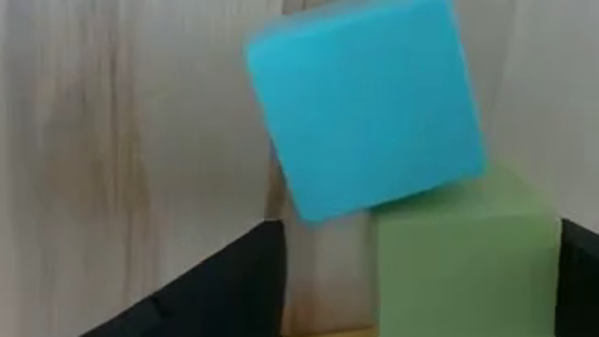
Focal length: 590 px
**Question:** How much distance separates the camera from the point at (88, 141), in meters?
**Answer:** about 0.114 meters

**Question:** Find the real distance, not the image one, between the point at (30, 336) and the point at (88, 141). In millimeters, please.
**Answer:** about 44 millimeters

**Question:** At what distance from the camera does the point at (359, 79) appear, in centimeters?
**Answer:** about 8.1 centimeters

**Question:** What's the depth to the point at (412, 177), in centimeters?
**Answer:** about 8.5 centimeters

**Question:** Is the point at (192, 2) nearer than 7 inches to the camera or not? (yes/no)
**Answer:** yes

